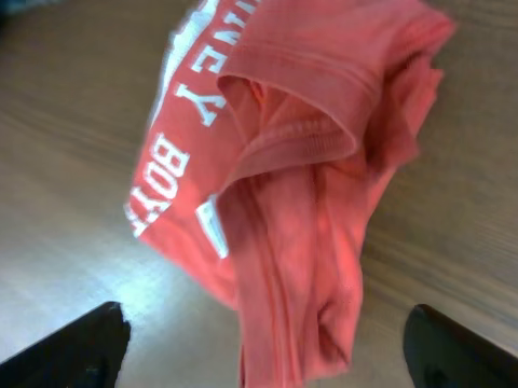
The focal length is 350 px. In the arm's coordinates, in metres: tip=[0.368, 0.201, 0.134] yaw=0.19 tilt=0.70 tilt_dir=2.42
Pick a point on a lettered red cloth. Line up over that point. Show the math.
Lettered red cloth: at (300, 81)
Going straight down, the gripper lands at: (351, 279)
Error right in the image ~ -0.012 m
Error up in the image ~ 0.093 m
Image right, in the arm's axes = (cos(yaw), sin(yaw)) = (cos(0.19), sin(0.19)) = (0.982, 0.189)
Image up, in the arm's axes = (-sin(yaw), cos(yaw)) = (-0.189, 0.982)
Move = error right * image right + error up * image up = -0.012 * (0.982, 0.189) + 0.093 * (-0.189, 0.982) = (-0.029, 0.089) m
Goal = tip + move = (0.368, 0.201) + (-0.029, 0.089) = (0.339, 0.290) m
Distance to move = sqrt((-0.029)**2 + 0.089**2) = 0.094 m
Lined up to begin with (within 0.02 m)? 0.094 >= 0.02, so no
